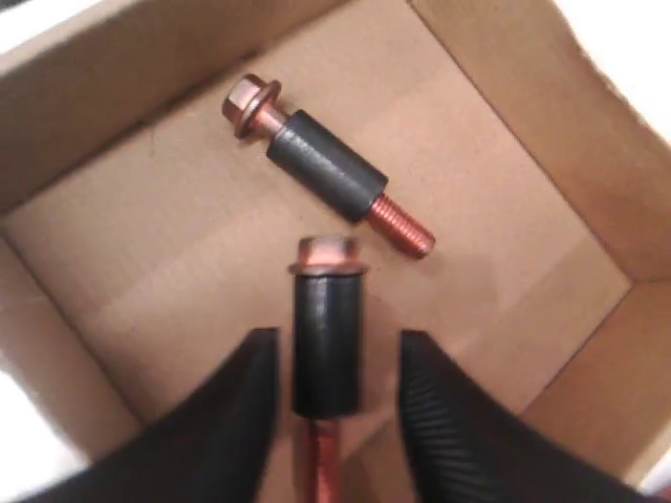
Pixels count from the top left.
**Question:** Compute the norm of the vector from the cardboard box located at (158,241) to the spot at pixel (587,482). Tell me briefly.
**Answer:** ~11 centimeters

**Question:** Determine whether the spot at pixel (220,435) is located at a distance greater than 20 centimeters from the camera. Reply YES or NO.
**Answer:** NO

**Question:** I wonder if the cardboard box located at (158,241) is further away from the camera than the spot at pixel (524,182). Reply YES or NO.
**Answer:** NO

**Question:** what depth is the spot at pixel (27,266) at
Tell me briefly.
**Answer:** Maybe 13 centimeters.

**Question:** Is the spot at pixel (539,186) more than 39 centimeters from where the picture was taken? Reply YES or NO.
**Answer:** NO

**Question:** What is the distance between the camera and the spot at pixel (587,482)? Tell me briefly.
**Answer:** 6 centimeters or so.

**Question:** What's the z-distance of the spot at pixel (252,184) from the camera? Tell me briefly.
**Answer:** 15 centimeters from the camera.

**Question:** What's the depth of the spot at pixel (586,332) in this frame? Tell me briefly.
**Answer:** Somewhere near 17 centimeters.

